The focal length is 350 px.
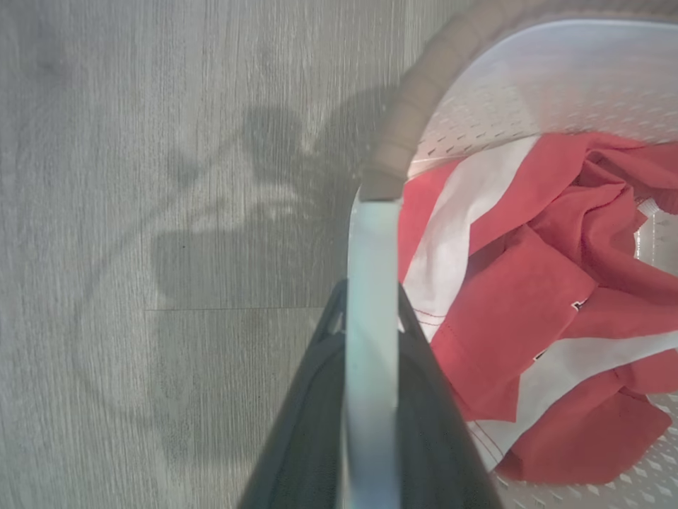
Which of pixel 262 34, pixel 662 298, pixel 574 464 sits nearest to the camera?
pixel 662 298

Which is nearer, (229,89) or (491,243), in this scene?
(491,243)

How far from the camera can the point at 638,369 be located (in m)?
0.179

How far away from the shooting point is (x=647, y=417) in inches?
8.15

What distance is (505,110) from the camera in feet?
0.492

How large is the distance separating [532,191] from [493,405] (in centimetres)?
12.1

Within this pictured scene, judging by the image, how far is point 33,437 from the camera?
0.264 meters

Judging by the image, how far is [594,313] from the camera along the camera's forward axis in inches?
6.74

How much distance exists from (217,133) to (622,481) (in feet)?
1.153

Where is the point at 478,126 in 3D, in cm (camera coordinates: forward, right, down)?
(16.3, 6.8, -6.3)

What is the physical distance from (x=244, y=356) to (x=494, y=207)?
207mm

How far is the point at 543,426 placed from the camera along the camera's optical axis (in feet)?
0.638

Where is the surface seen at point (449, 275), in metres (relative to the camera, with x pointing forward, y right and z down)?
(0.183, 0.060, 0.011)

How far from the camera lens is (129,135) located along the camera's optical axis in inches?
9.73

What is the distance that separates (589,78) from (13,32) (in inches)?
13.45

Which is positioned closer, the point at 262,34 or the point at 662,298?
the point at 662,298

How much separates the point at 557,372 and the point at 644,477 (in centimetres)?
9.9

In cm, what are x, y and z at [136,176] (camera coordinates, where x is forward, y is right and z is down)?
(25.1, -13.8, -5.4)

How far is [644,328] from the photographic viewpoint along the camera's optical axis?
0.164 metres

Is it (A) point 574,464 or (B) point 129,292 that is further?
(B) point 129,292

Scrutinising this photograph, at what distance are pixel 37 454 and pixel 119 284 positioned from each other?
0.139m

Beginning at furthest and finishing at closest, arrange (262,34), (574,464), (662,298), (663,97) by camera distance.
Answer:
(262,34) > (574,464) > (662,298) > (663,97)

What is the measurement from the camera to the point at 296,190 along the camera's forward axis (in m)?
0.261
